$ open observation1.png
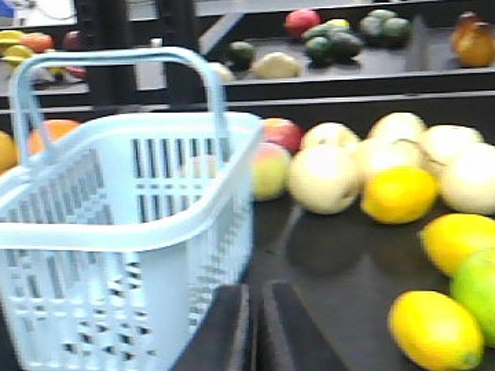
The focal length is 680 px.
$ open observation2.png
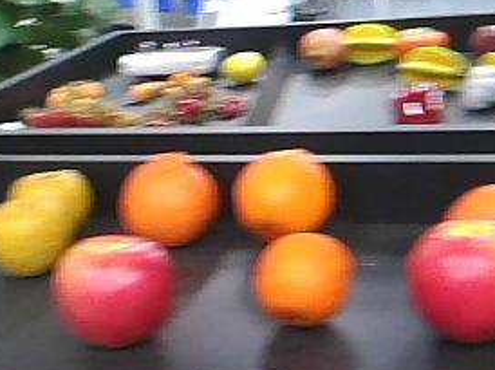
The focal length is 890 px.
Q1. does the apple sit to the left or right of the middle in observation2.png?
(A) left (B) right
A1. (A)

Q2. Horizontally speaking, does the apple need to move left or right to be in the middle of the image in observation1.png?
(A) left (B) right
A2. (A)

